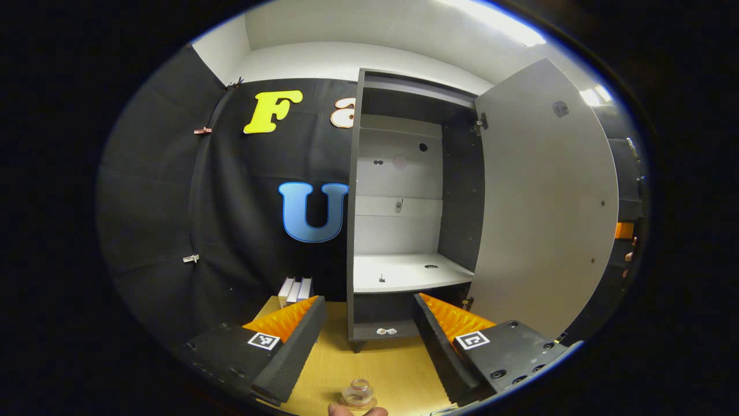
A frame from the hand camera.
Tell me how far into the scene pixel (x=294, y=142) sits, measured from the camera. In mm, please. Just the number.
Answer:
755
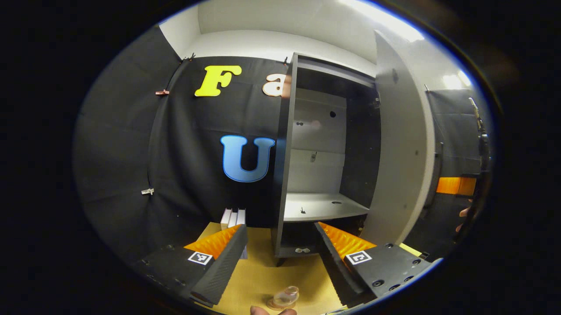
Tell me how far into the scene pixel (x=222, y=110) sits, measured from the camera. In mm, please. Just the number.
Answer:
744
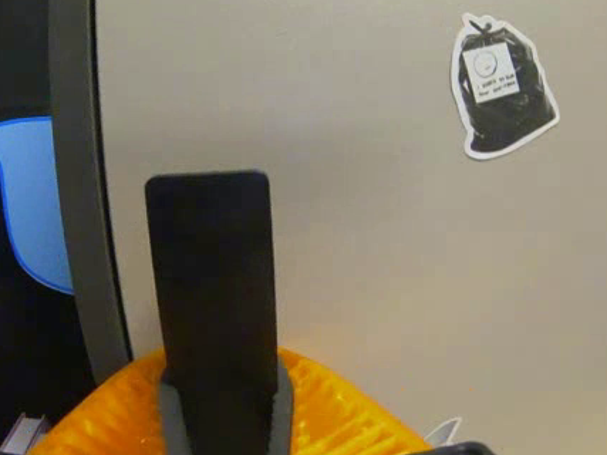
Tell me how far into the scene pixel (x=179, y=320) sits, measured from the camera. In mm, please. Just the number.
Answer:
109
